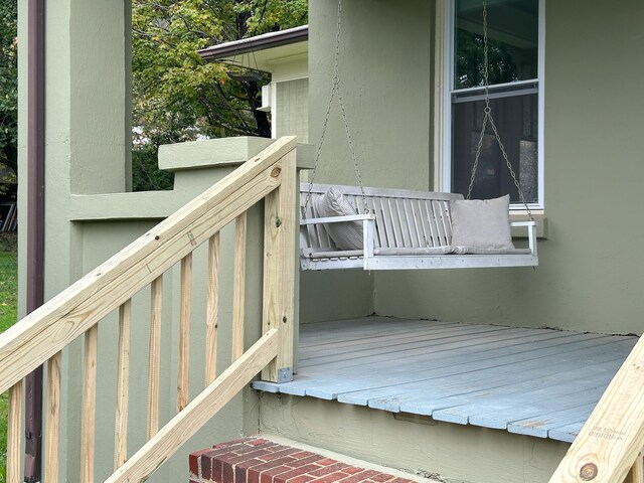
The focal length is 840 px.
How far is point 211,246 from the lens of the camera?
3367 millimetres

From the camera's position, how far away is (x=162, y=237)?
303 cm

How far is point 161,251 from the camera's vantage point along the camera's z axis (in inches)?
120

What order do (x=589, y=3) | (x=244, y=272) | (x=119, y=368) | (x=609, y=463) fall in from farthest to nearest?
(x=589, y=3), (x=244, y=272), (x=119, y=368), (x=609, y=463)

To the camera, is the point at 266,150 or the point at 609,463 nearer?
the point at 609,463

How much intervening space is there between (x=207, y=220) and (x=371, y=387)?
3.23 feet

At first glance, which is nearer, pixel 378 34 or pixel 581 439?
pixel 581 439

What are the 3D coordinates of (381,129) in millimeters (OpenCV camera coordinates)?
(468, -878, 6586)

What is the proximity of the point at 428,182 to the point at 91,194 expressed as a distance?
2.70 meters

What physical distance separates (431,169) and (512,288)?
1.09 meters

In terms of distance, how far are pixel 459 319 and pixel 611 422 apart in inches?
173

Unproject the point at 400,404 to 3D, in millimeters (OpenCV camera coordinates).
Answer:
(297, 610, 3162)

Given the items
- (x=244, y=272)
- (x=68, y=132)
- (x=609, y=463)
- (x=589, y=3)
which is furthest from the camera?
(x=589, y=3)

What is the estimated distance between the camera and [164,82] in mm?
12492

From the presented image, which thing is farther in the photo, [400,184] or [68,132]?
[400,184]

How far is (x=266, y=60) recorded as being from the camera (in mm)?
10555

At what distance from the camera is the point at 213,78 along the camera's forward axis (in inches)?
485

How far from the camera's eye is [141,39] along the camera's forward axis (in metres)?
12.9

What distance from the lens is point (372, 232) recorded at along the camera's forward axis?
4539 mm

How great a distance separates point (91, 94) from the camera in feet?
15.0

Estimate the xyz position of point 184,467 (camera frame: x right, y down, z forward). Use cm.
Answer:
(-63, 104, 387)

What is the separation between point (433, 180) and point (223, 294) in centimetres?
297

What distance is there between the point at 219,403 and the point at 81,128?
192 centimetres
